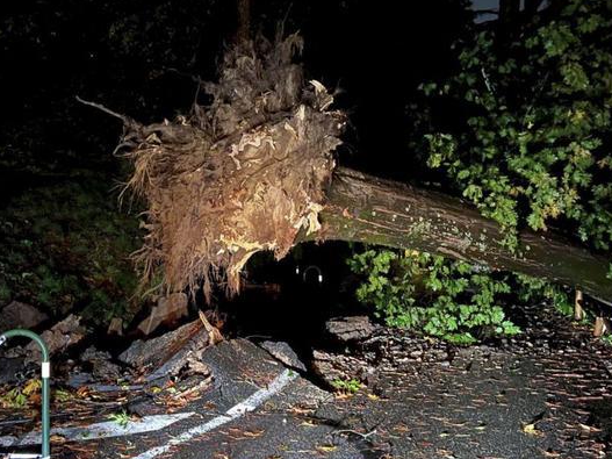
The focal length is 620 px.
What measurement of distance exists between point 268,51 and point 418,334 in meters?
4.35

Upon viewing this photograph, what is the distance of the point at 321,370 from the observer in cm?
696

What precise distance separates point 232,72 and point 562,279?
15.9ft

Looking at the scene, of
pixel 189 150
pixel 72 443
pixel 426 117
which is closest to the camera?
pixel 72 443

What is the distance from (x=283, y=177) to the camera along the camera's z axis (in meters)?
6.60

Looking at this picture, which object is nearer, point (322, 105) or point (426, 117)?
point (322, 105)

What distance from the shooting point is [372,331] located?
8.80 metres

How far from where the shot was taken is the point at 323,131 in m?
6.61

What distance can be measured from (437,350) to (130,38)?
1439 cm

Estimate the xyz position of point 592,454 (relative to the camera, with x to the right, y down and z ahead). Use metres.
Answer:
(2.23, 1.77, 5.18)

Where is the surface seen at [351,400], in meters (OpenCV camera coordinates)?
(0.44, 1.68, 6.22)

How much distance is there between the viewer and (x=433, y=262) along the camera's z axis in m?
9.17

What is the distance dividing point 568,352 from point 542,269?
1.08 m

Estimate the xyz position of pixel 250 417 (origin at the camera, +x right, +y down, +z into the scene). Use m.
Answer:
(-0.51, 1.71, 5.61)

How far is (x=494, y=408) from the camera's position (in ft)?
20.3

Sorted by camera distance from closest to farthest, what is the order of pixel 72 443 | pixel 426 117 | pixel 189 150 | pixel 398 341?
pixel 72 443, pixel 189 150, pixel 398 341, pixel 426 117

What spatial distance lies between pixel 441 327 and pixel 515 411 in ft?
9.41

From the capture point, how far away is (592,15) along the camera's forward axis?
8.17 metres

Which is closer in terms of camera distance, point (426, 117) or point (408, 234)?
point (408, 234)

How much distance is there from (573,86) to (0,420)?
294 inches

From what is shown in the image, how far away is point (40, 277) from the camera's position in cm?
949

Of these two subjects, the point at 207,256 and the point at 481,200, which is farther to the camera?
the point at 481,200

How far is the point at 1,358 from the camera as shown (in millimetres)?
6887
